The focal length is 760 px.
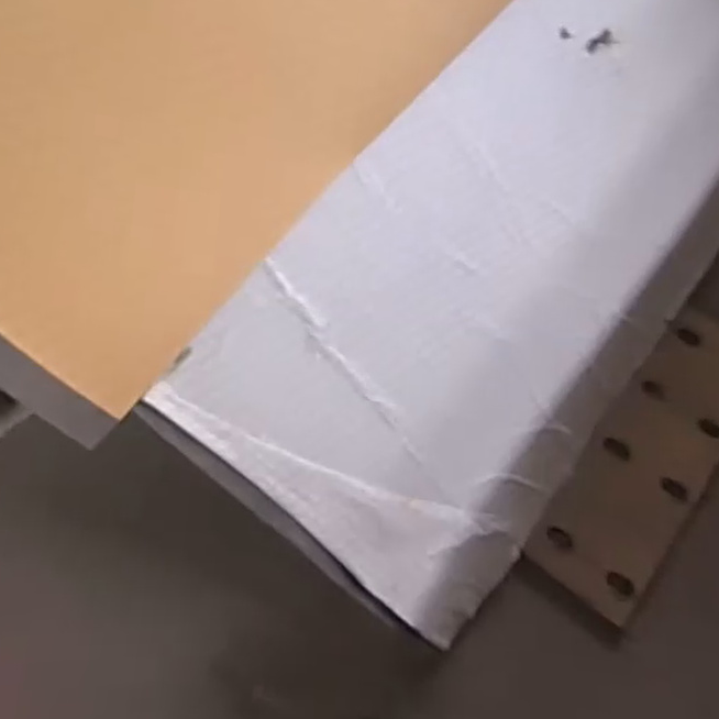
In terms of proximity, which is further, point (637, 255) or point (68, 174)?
point (637, 255)

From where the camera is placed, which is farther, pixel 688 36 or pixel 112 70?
pixel 688 36

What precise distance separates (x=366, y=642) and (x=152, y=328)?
1.561 ft

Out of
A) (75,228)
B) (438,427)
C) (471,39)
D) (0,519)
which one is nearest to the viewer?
(75,228)

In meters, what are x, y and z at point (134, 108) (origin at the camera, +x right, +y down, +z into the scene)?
(-0.176, -0.198, 0.586)

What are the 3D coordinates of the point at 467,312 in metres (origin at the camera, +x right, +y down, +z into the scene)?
(0.108, -0.048, 0.751)

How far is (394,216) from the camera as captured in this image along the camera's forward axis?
68.5 centimetres

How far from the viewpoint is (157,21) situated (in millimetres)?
585

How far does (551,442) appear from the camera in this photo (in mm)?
869

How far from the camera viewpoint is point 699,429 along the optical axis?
2.946 ft

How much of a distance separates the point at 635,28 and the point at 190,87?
485mm

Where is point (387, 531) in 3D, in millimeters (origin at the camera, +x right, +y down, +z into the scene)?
(29, 162, 763)

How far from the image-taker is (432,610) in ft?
2.65

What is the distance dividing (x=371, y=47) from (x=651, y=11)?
1.131ft

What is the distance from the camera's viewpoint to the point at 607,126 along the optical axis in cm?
80.0

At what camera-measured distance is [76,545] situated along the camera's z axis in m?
0.87

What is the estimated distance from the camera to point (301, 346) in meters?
0.67

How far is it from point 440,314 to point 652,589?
0.40 metres

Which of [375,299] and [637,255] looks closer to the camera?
[375,299]

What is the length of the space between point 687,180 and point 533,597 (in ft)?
1.68

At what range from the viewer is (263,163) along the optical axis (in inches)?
24.36

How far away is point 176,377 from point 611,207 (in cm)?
51.8

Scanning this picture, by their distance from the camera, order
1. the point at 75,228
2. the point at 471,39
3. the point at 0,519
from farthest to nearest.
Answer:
the point at 0,519 > the point at 471,39 > the point at 75,228
